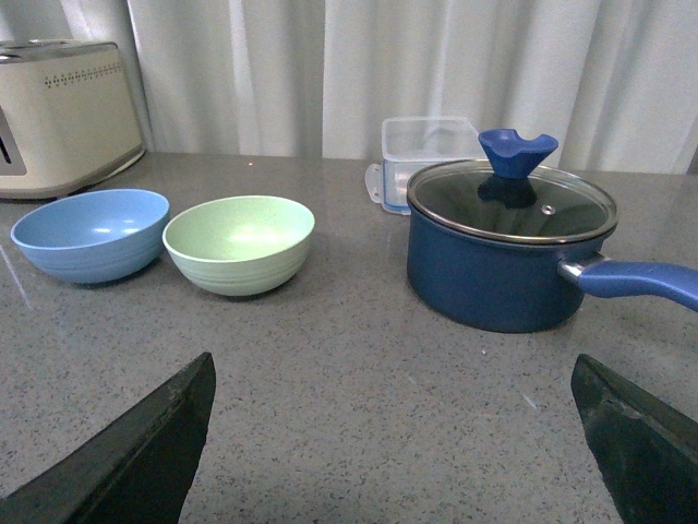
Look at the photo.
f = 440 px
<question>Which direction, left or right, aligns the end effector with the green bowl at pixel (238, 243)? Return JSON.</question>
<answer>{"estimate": "left"}</answer>
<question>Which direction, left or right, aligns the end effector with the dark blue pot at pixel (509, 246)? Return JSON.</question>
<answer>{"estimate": "right"}</answer>
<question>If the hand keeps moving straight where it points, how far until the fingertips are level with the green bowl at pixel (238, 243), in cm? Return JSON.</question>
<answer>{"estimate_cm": 31.9}</answer>
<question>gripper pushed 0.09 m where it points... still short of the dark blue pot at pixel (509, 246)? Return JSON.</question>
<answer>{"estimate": true}</answer>
